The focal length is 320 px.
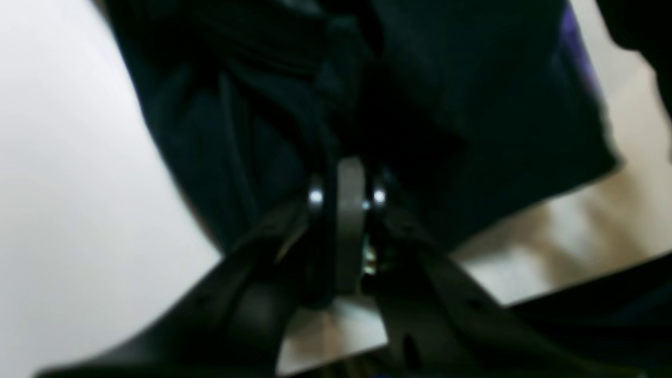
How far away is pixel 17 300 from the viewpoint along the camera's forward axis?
0.403ft

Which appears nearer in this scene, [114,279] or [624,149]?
[114,279]

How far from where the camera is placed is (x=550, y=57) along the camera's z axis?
0.479 ft

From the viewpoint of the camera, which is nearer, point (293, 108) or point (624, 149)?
point (293, 108)

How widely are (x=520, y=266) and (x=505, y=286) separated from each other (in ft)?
0.065

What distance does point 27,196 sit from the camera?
0.127m

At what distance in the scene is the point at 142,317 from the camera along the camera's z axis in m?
0.139

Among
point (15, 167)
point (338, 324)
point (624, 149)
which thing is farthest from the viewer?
point (624, 149)

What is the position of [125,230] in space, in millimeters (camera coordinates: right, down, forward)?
(-91, 18, 139)

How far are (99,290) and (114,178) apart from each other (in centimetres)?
4.7

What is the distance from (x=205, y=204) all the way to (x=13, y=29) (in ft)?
0.347

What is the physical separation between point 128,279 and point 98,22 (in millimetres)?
114

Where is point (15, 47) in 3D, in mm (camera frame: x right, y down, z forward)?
(-132, -58, 132)

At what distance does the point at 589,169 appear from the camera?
0.496 ft

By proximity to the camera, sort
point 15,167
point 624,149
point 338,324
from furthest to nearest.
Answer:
point 624,149 → point 338,324 → point 15,167

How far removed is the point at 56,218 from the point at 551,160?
21.7 centimetres

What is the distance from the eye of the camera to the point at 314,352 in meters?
0.172

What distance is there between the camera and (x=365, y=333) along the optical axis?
7.18 inches

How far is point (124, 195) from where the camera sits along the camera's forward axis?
0.459 feet

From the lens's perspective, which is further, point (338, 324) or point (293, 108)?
point (338, 324)

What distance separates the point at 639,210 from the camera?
0.293 m

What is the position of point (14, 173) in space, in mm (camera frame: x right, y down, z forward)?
(-128, -6, 127)

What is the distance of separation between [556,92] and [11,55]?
234mm
